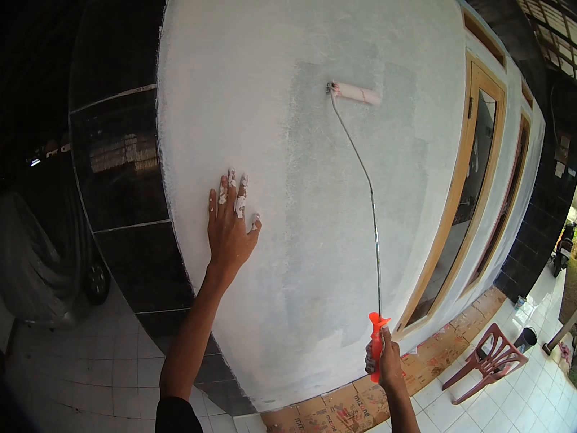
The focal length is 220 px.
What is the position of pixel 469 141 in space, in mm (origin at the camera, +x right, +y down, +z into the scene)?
(654, -282, 575)

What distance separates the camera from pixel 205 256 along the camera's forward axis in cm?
45.1

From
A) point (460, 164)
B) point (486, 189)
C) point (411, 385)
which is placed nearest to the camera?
point (460, 164)

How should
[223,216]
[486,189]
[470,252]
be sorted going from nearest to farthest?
[223,216]
[486,189]
[470,252]

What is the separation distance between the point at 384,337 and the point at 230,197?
1.235ft

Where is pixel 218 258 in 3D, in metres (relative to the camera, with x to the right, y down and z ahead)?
(-0.121, 0.071, 0.365)

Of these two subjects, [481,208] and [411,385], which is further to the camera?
[411,385]

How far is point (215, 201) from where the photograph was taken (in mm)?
388

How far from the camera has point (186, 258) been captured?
1.431ft

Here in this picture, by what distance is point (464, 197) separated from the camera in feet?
2.341

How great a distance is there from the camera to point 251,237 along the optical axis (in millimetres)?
400

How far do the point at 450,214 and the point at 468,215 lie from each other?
0.766 feet

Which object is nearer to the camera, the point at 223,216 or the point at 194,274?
the point at 223,216

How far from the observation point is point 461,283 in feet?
3.853

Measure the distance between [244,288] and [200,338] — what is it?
0.674ft

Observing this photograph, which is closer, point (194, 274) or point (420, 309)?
point (194, 274)

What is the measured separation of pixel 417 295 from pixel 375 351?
0.741 m

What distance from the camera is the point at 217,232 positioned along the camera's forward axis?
0.378 metres

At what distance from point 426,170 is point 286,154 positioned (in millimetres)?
437

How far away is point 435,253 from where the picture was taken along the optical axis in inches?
30.87

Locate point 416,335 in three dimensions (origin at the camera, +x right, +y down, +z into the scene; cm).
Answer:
(96.1, 90.9, 130.6)

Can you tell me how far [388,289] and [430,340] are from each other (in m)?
1.463

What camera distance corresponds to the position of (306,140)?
1.342 feet
